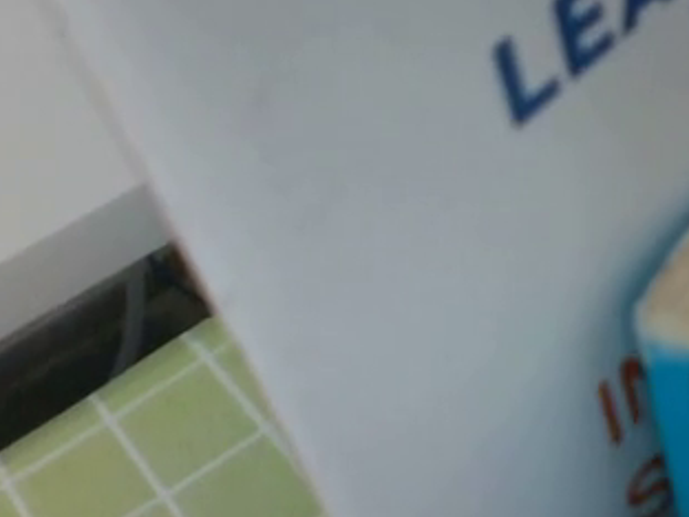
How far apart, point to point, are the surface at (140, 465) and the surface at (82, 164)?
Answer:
~17.4 cm
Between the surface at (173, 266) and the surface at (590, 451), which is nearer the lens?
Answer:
Looks like the surface at (590, 451).
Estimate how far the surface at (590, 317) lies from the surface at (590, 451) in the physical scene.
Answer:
My estimate is 1.2 cm.
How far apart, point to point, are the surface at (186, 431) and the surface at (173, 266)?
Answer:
roughly 12.0 cm
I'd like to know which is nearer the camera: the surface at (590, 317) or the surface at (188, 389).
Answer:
The surface at (590, 317) sits closer.
